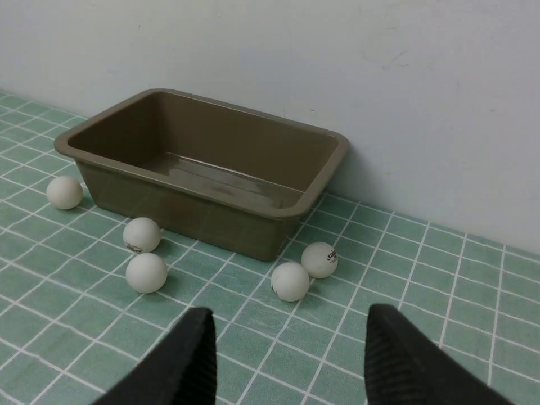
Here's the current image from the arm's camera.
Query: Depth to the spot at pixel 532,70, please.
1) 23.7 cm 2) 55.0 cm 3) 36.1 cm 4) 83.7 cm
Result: 2) 55.0 cm
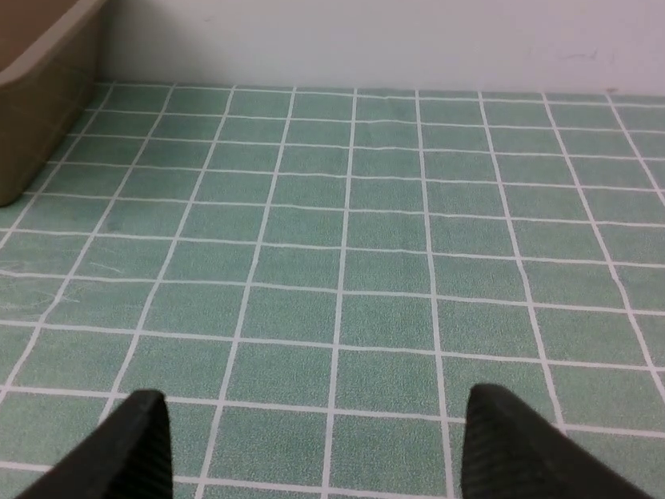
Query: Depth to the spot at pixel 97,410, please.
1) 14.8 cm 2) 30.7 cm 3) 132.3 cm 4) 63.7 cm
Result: 2) 30.7 cm
